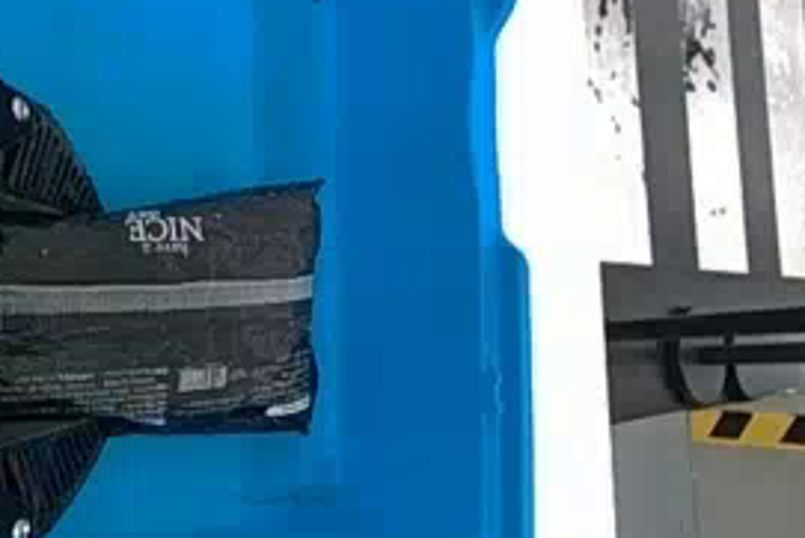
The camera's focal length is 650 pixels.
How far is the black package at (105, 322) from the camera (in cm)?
17.3
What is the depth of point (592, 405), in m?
0.354
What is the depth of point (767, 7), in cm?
252.0
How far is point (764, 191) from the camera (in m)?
2.339
